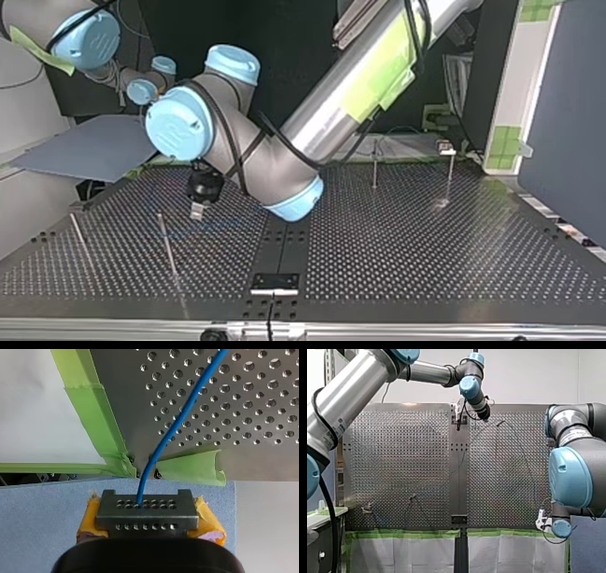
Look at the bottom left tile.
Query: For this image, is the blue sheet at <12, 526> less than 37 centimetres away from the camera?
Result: no
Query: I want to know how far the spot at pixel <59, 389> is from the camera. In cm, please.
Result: 30.6 centimetres
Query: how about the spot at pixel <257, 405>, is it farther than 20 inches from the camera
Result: no
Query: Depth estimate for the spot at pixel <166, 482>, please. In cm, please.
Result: 39.9 centimetres
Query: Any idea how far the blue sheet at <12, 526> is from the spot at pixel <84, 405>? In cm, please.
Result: 30.2 centimetres
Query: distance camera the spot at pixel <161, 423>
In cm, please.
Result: 31.4 centimetres
